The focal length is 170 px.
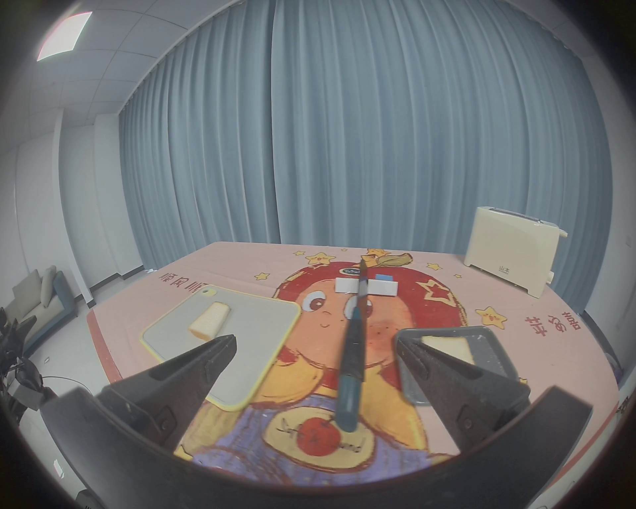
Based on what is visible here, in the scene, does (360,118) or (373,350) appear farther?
(360,118)

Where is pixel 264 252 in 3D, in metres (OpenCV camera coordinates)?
(-0.181, -0.010, 0.564)

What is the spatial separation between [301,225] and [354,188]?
40.5 centimetres

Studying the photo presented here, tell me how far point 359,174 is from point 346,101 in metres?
0.421

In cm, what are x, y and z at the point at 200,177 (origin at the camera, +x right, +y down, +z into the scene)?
(-101.4, -66.9, 123.3)

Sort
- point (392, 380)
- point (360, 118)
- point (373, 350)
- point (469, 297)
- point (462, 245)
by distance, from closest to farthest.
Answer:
point (392, 380), point (373, 350), point (469, 297), point (360, 118), point (462, 245)

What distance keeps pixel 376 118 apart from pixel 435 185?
0.479 m

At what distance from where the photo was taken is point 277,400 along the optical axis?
0.482ft

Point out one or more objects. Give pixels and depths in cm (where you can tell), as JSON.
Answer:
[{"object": "plate", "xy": [492, 357]}, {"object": "knife", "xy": [352, 344], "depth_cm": 15.5}, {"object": "white block", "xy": [380, 287], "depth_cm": 30.7}]

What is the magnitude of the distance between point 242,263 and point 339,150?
79.0 cm

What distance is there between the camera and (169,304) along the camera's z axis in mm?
300

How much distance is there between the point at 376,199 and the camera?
2.980ft

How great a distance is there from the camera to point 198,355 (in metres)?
0.062

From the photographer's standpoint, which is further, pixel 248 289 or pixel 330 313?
pixel 248 289

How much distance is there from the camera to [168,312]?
27.0 centimetres

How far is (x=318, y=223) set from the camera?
1072 mm

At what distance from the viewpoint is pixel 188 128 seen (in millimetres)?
1045

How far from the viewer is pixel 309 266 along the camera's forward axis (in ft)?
1.462
